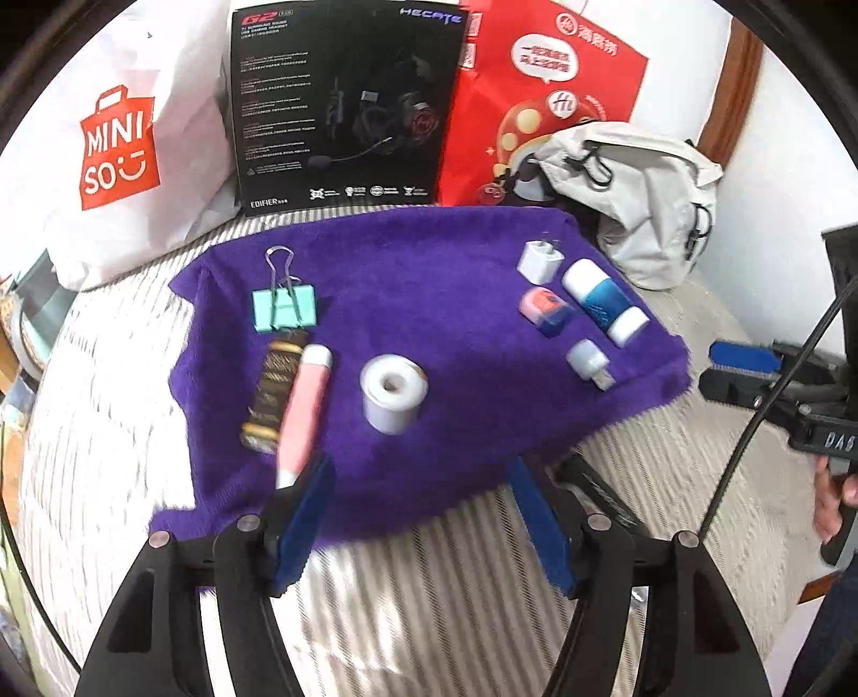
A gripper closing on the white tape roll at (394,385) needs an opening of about 3.1 cm.
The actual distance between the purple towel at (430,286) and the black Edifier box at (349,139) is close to 17.4 cm.
